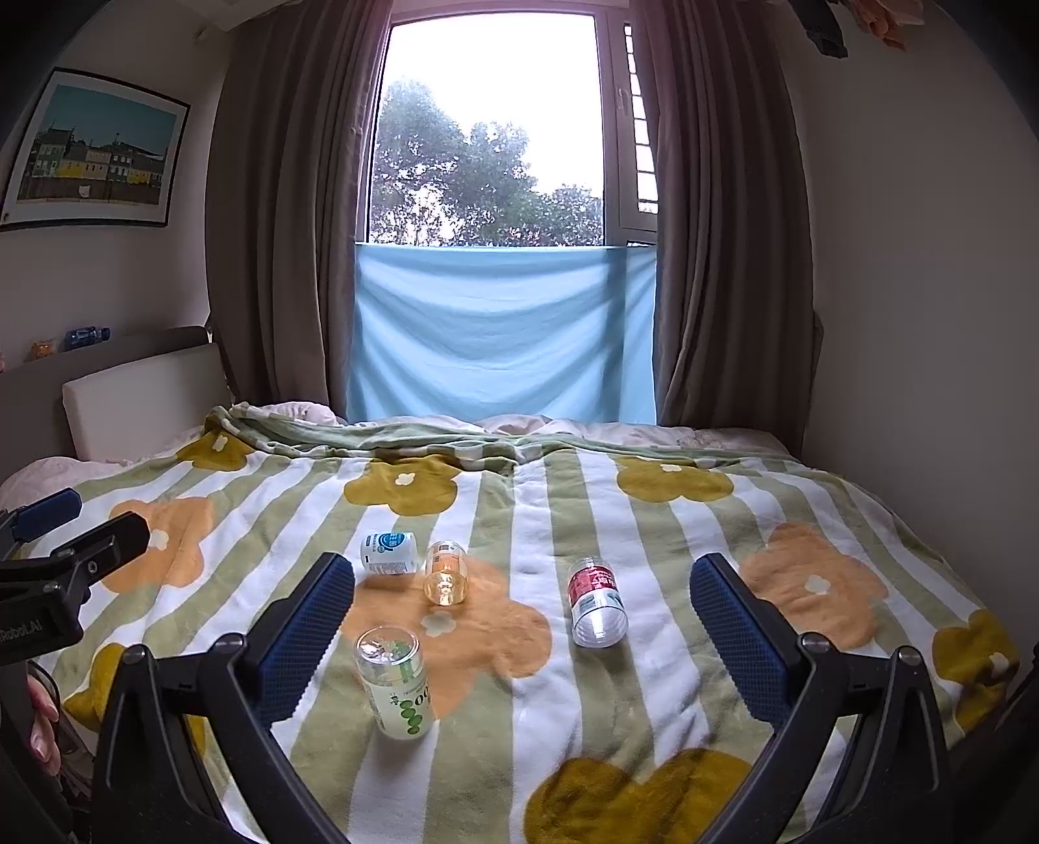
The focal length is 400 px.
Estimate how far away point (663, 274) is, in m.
1.122
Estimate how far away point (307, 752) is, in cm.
24.5
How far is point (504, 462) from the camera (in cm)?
86.5
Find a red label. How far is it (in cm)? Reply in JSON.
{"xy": [589, 578], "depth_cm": 45.5}
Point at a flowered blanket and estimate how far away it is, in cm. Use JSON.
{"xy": [553, 739], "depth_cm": 29.0}
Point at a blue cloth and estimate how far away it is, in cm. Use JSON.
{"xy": [463, 332], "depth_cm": 128.5}
